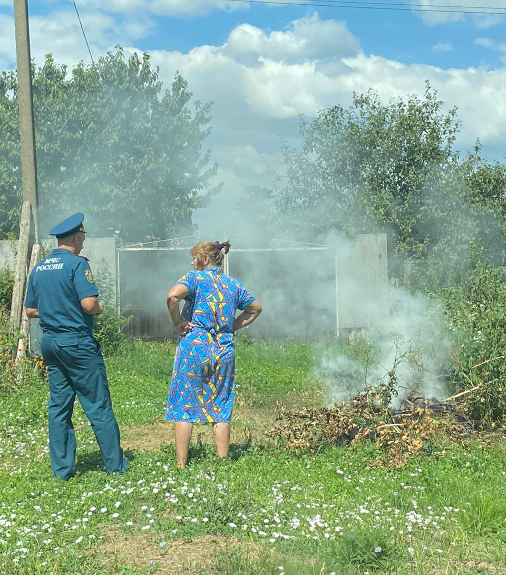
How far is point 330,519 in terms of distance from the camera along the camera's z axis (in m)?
3.99

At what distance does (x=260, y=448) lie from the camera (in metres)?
5.64

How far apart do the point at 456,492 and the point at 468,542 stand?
648 millimetres

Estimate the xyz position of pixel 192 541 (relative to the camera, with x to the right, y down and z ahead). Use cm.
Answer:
(-34, 141, 375)

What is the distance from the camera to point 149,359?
1025cm

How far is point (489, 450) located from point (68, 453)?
3314 millimetres

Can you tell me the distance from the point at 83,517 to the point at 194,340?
4.88 feet

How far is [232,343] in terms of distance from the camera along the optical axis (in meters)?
5.15

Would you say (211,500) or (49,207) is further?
(49,207)

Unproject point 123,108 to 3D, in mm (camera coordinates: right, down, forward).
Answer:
(-3866, -5353, 20094)

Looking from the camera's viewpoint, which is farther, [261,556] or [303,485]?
[303,485]

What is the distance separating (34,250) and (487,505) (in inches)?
276

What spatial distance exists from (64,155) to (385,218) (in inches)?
407

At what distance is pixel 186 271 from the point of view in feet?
41.8

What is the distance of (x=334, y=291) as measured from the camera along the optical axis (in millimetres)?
12242

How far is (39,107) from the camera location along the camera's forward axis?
20.2 m

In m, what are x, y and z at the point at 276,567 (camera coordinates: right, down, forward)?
(0.11, 1.37, 3.29)

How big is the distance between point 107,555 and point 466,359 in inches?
160

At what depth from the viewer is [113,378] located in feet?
28.9

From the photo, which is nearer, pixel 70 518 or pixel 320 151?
pixel 70 518

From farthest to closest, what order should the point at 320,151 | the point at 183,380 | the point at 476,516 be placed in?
the point at 320,151
the point at 183,380
the point at 476,516

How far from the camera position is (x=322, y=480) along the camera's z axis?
4828 millimetres

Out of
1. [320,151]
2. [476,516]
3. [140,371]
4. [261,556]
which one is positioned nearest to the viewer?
[261,556]
